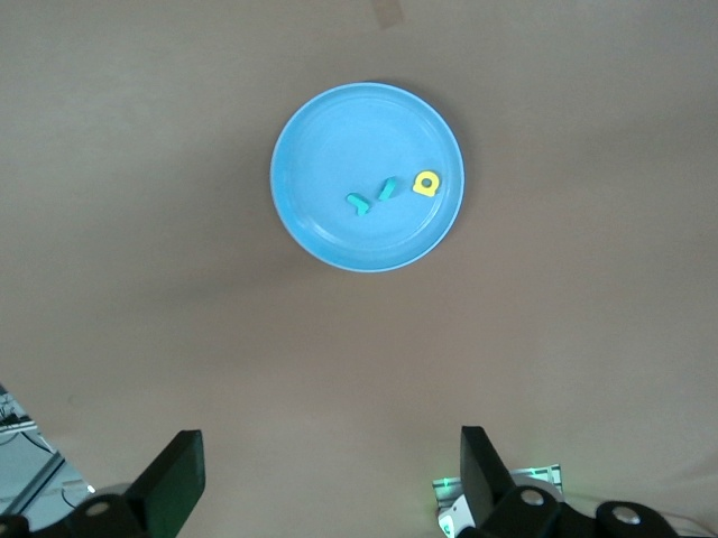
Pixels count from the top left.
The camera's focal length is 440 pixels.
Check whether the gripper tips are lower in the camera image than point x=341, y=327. yes
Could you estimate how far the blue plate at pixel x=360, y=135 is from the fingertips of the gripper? 0.344 m
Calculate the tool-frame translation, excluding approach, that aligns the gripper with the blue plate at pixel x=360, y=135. right 0.008 m, then up 0.178 m
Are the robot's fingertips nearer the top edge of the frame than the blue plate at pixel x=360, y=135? no
